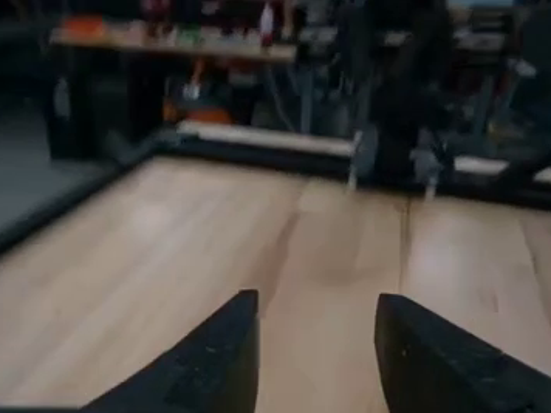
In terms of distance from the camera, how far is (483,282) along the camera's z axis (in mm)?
490

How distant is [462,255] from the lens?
53.5cm

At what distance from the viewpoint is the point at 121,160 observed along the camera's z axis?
2.426ft

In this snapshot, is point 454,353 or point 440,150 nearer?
point 454,353

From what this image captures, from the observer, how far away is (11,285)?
1.372 feet

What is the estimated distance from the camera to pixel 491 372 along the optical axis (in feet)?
0.22

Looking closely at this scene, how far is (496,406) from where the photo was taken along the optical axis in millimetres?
59

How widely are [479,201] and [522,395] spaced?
2.152 ft

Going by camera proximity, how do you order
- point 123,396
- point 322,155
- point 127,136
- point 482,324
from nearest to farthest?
point 123,396 < point 482,324 < point 322,155 < point 127,136

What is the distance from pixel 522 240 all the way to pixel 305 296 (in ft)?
0.94

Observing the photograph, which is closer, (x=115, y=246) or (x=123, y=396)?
(x=123, y=396)

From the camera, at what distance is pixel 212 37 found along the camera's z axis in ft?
10.39

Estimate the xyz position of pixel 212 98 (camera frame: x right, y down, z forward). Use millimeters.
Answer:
(-369, -635, 2990)

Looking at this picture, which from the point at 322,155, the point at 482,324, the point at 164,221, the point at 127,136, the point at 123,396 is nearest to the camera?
the point at 123,396

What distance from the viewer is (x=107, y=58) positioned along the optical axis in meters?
3.13

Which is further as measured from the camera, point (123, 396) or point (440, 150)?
point (440, 150)

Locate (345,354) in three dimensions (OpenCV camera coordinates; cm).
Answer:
(5.4, 11.4, 37.9)

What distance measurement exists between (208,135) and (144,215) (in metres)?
0.28

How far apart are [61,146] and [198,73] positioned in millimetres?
967

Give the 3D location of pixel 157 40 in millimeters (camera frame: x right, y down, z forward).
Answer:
(-704, -982, 3027)

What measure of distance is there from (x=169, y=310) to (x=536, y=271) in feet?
1.22

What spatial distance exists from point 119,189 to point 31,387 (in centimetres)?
38.1

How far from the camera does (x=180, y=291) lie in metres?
0.46
